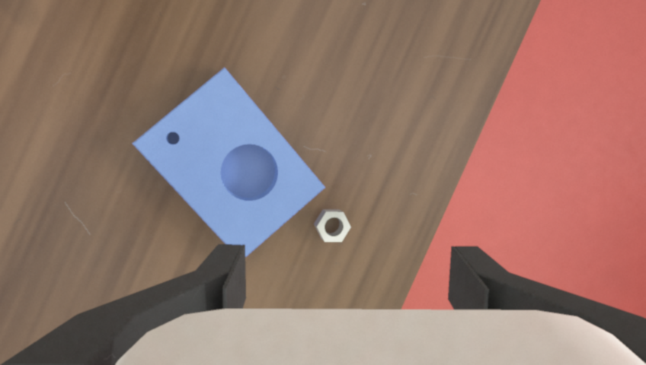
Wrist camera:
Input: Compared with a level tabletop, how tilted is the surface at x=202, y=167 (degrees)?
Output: 0
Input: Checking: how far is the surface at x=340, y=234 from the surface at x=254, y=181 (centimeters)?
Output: 4
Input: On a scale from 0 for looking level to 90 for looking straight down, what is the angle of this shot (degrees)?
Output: 76
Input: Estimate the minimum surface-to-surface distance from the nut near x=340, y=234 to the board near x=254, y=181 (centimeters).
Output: 1
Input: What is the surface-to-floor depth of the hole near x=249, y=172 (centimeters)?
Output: 1
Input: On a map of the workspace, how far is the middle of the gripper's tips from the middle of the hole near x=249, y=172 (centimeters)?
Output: 4
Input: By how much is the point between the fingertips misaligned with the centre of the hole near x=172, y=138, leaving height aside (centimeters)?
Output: 7
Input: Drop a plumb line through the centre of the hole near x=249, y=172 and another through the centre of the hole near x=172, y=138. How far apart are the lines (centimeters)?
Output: 3
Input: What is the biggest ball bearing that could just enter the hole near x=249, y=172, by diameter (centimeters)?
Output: 2
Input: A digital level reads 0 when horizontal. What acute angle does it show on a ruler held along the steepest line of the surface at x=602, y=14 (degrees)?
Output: 0
